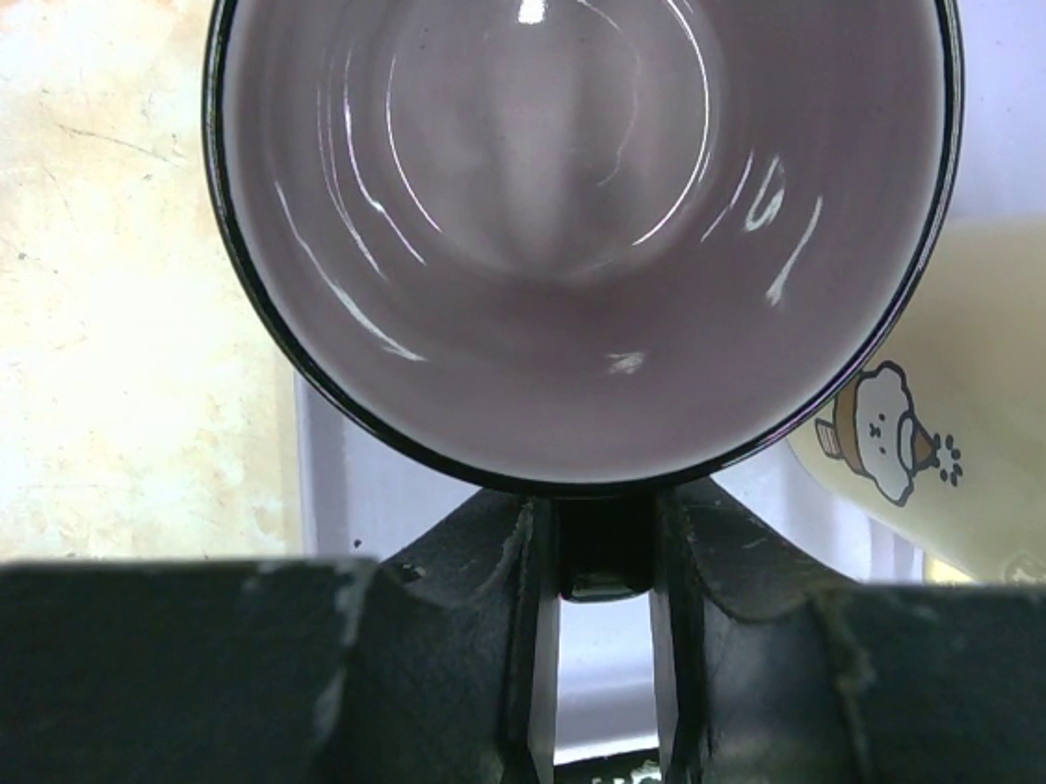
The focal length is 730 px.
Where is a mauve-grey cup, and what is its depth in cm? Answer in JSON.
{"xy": [580, 171], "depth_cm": 12.7}
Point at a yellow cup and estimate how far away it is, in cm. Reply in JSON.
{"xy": [1009, 431], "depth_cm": 11.1}
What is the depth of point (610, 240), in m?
0.128
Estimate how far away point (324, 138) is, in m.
0.099
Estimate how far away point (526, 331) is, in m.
0.114
